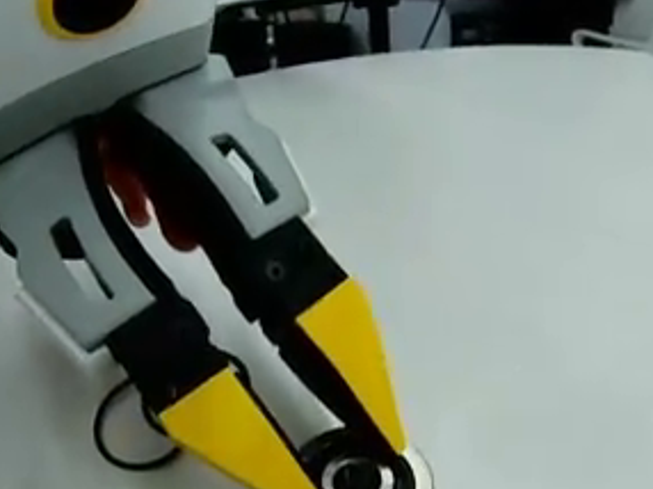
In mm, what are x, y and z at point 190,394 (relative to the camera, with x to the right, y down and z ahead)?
(-32, 34, 104)

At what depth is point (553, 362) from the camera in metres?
0.172

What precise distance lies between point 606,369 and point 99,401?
20.4 cm

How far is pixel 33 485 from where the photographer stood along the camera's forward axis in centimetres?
13.8

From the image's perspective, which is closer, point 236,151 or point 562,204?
point 236,151

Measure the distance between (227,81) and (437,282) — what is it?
0.426 feet

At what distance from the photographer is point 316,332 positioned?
0.122 metres

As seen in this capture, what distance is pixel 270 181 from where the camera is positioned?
13.5 cm

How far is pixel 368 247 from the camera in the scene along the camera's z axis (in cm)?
24.3

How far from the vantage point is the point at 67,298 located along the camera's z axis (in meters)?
0.103

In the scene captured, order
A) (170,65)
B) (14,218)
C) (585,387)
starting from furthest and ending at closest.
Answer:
1. (585,387)
2. (170,65)
3. (14,218)

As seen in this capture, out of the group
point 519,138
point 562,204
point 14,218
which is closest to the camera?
point 14,218

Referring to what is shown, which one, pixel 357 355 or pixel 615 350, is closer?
pixel 357 355

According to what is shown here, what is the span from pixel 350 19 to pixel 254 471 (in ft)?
6.442

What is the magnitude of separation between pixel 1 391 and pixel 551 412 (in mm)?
230

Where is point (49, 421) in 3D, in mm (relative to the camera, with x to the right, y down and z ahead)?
(-113, 67, 163)

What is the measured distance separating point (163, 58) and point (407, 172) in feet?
0.713

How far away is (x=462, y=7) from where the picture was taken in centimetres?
177.3

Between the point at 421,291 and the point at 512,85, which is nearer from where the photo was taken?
the point at 421,291

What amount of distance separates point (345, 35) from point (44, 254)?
1.942 metres

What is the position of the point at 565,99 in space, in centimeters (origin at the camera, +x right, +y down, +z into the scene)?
(24.9, -16.1, 45.6)

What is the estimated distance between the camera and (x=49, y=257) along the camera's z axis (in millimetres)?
104

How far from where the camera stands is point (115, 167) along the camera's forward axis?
16.3 cm
